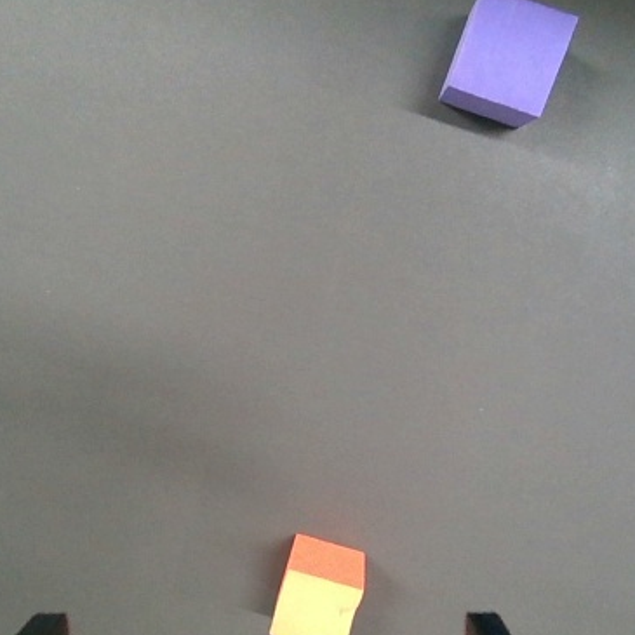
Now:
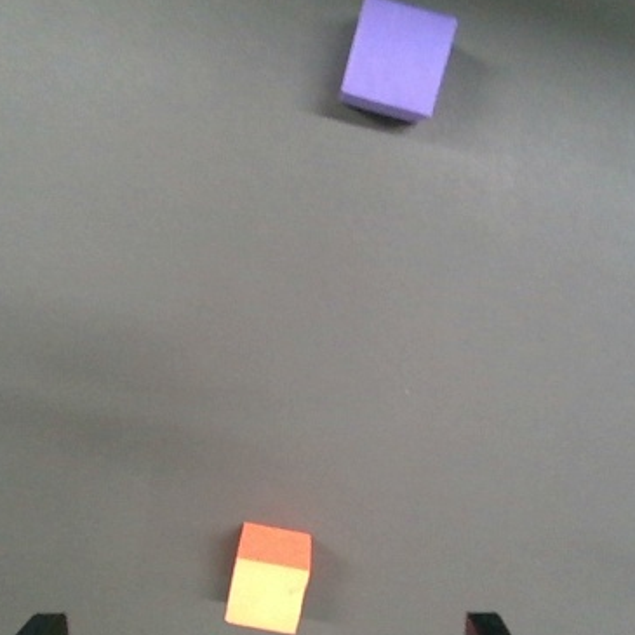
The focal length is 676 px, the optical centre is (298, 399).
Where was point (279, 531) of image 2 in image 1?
[332, 546]
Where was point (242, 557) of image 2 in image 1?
[292, 570]
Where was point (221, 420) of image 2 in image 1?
[283, 424]
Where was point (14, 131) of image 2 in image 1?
[101, 109]
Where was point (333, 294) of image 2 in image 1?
[413, 301]
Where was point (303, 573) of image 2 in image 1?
[356, 592]
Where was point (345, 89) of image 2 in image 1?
[450, 84]
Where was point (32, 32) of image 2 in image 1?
[129, 9]
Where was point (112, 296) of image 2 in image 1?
[183, 286]
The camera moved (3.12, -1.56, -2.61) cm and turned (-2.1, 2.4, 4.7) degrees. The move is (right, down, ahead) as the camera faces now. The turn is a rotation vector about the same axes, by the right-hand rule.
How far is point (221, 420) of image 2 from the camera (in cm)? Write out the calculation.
Match in image 1: (283, 424)
Lens distortion: small
Without the rotation = (283, 424) rotated by (2.1, -2.4, -4.7) degrees = (256, 402)
Disparity in x = 256 - 221 = 35 px
Pixels from centre = 256 - 298 = -42 px
Depth = (focal length * move right - pixels from centre * move ahead) / disparity = (676 * 3.12 - (-42) * (-2.61)) / 35 = (2109.12 - 109.62) / 35 = 1999.5 / 35 = 57.1 cm
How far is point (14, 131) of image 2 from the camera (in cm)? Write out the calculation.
Match in image 1: (101, 109)
Lens distortion: small
Without the rotation = (101, 109) rotated by (2.1, -2.4, -4.7) degrees = (41, 94)
Disparity in y = 94 - 131 = -37 px
Pixels from centre = 94 - 399 = -305 px
Depth = (focal length * move down - pixels from centre * move ahead) / disparity = (676 * (-1.56) - (-305) * (-2.61)) / (-37) = (-1054.56 - 796.05) / (-37) = -1850.61 / (-37) = 50.0 cm
